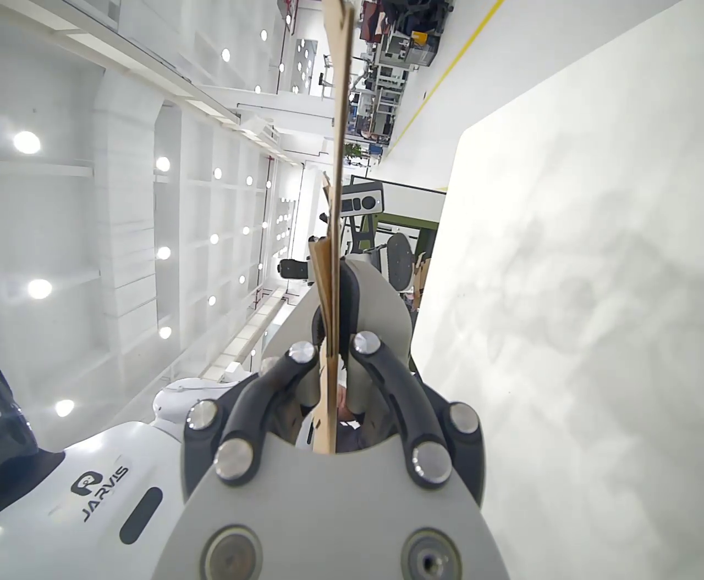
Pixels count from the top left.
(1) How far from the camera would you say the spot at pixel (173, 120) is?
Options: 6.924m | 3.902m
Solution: 3.902m
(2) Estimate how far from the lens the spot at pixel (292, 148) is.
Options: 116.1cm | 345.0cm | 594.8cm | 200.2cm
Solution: 594.8cm
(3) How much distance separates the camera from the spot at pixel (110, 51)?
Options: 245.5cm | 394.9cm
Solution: 245.5cm
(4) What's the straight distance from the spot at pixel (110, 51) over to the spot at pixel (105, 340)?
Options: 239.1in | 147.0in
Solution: 147.0in
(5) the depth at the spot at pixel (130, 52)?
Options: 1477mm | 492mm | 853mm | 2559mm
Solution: 2559mm
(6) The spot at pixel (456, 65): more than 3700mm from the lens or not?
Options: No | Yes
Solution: No
